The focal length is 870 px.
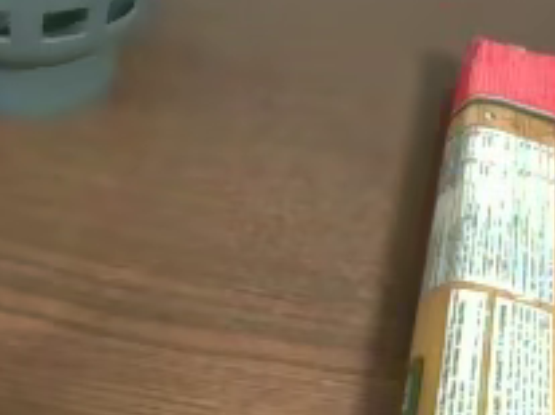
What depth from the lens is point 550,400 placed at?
257mm

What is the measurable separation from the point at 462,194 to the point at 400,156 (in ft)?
0.194

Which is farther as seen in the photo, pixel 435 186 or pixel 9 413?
pixel 435 186

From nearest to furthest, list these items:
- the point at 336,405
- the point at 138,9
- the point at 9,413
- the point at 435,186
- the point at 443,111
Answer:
the point at 9,413, the point at 336,405, the point at 138,9, the point at 435,186, the point at 443,111

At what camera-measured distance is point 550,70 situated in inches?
14.70

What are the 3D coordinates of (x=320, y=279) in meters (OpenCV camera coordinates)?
(0.014, 0.025, 0.311)

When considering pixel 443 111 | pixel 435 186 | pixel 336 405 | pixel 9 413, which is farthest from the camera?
pixel 443 111

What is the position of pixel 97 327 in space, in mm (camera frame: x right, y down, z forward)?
(-58, 38, 278)

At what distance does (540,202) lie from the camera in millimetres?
313

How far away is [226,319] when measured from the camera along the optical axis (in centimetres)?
29.0

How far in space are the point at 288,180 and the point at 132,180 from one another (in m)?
0.061

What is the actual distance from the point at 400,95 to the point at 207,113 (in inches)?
3.64

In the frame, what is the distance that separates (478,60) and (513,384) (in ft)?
0.520

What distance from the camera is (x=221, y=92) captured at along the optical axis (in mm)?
371

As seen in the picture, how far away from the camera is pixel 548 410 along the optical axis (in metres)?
0.254

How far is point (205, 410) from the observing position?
26.6 centimetres

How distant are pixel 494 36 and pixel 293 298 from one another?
21.4 cm

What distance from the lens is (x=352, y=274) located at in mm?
316

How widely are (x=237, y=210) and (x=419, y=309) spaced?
7.7 cm

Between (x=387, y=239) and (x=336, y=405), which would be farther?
(x=387, y=239)

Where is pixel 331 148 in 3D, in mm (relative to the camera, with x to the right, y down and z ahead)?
(21, -25, 360)

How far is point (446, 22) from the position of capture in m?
0.447

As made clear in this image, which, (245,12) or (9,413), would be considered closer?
(9,413)
